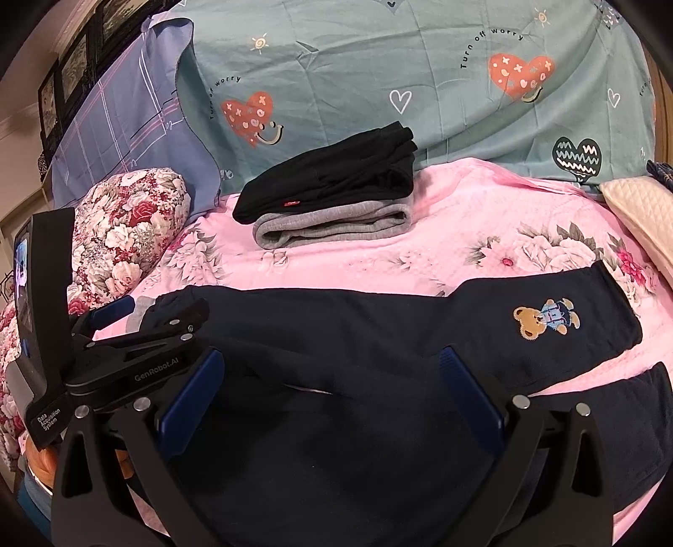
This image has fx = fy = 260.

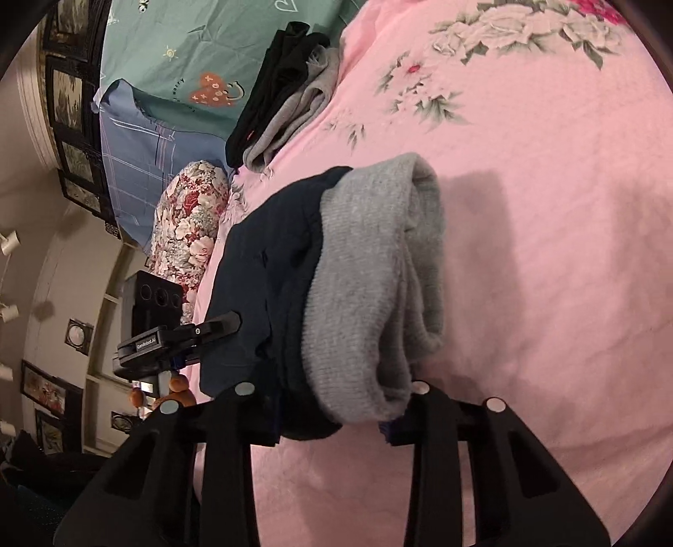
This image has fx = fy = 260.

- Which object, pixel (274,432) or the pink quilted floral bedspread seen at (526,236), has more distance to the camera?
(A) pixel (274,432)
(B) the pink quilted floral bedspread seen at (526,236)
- B
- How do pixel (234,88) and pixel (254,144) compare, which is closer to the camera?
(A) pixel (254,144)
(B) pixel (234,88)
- A
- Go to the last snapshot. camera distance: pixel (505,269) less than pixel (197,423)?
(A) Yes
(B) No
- B
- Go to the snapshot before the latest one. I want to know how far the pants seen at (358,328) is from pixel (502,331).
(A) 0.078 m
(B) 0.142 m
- B
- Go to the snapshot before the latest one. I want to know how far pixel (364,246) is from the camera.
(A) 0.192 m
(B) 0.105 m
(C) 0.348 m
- C
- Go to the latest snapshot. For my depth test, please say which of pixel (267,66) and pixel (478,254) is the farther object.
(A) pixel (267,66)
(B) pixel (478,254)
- A
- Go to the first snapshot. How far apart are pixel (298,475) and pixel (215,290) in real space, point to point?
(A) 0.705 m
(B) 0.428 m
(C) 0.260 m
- C
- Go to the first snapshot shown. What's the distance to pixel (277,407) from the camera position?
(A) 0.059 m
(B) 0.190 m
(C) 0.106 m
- B
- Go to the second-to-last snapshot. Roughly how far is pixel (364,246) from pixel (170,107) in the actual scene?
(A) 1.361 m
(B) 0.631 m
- B
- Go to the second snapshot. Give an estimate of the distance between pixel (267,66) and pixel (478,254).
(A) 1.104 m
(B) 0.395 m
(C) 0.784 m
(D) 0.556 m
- B
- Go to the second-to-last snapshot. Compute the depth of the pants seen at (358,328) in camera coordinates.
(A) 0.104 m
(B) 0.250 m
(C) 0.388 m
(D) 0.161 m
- B
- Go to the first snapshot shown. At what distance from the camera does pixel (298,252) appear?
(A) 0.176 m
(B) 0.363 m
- B
